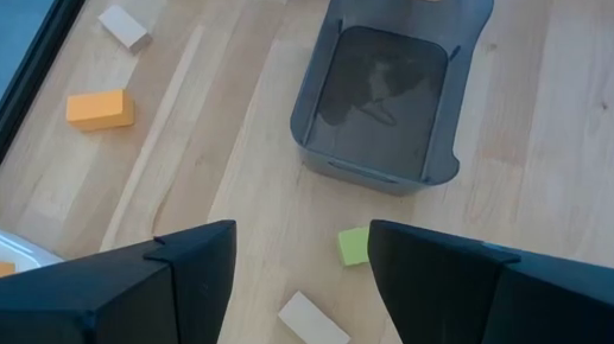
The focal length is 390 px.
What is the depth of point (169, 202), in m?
0.392
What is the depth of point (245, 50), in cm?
43.7
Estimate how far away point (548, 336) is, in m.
0.053
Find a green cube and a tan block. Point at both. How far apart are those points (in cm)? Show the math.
Green cube: at (355, 244), depth ≈ 34.2 cm
Tan block: at (314, 326), depth ≈ 34.3 cm
Gap in the image plane ≈ 8.2 cm
Depth gap = 34.3 - 34.2 = 0.1 cm
Total distance = √(gap in the image plane² + depth gap²) = √(8.2² + 0.1²) = 8.2 cm
